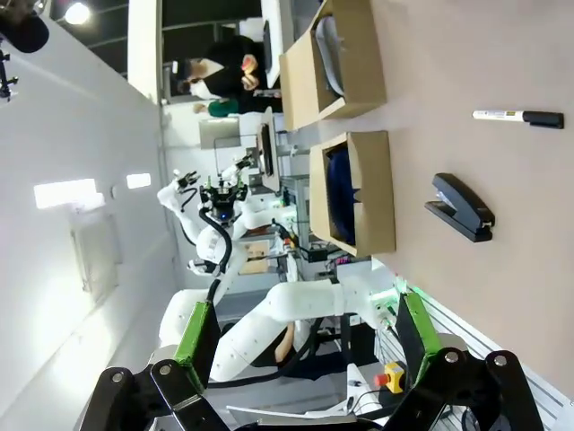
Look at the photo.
Q1. Give the depth of the point at <243, 260> relative to the camera.
A1. 1084 mm.

Q2. Who is nearer to the camera, the point at <421, 380> or the point at <17, 136>?
A2. The point at <421, 380>.

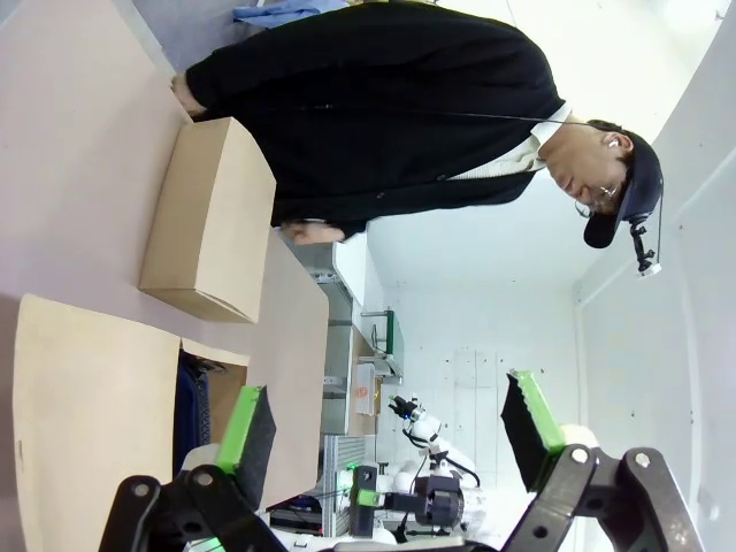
Q3. Give the depth of the point at <342, 312> relative to the camera.
A3. 2224 mm.

Q4. Who is nearer to the camera, the point at <570, 399> or the point at <156, 453>?
A4. The point at <156, 453>.

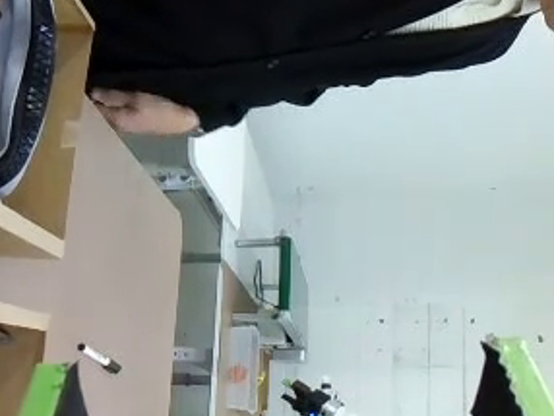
Q5. Give the depth of the point at <425, 227> relative to the camera.
A5. 3946 mm.

Q6. Who is nearer to the camera, the point at <396, 297> or the point at <208, 349>?
A6. The point at <208, 349>.

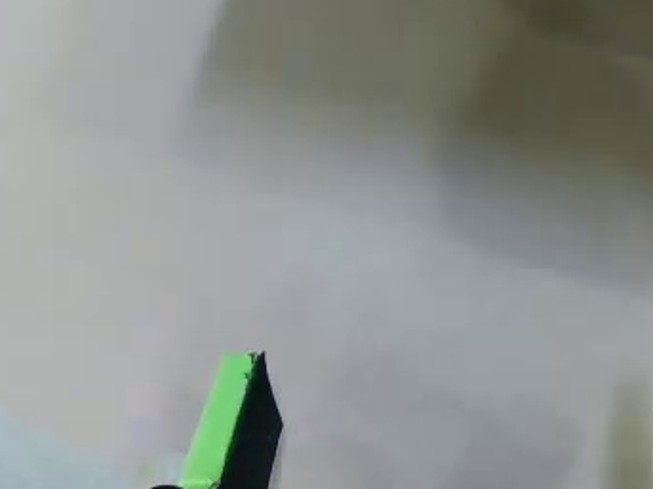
Q7. Give the depth of the point at <471, 349> relative to the camera.
A7. 168 mm.

